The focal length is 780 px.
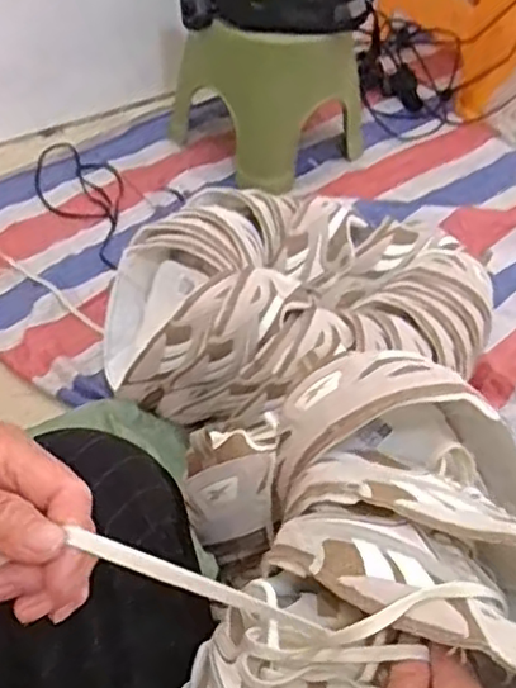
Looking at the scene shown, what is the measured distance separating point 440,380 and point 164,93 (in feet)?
4.278

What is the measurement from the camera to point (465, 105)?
1658 millimetres

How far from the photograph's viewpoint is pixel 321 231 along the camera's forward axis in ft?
3.668

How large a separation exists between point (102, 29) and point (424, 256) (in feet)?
2.854

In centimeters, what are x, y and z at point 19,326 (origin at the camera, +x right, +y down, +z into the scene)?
(-36.3, -1.6, 122.0)

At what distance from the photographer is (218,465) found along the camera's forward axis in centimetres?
60.5

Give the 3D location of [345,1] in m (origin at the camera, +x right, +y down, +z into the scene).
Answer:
(0.138, -0.516, 1.400)

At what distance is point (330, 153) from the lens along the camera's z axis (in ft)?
5.287

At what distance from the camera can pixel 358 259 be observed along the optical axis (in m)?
1.144

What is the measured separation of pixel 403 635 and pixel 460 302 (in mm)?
687

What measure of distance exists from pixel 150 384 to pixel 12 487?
69.5 cm

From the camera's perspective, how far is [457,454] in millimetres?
527

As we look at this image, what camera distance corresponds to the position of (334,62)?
139.4 centimetres

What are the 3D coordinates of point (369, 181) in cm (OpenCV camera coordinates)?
(20.2, -27.4, 152.5)

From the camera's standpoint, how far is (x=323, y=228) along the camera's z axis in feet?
3.676

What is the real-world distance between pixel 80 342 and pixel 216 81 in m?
0.533

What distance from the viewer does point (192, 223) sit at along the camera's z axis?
3.652 ft

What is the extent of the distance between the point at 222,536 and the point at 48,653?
0.215 m
